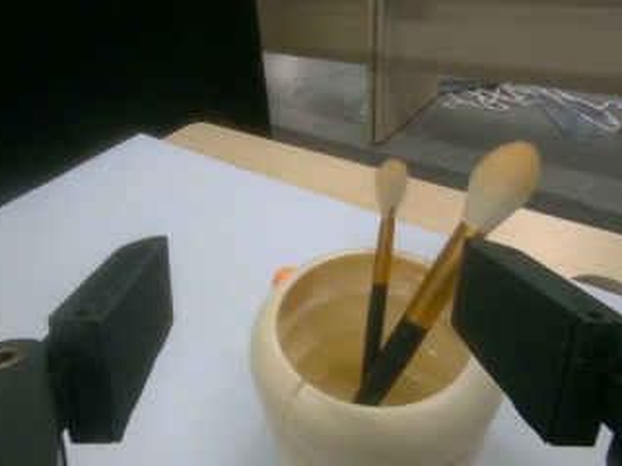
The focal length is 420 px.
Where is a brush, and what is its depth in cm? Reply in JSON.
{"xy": [506, 171], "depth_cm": 15.4}
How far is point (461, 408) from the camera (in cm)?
14.6
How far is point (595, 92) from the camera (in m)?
1.30
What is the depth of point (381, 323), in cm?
19.9
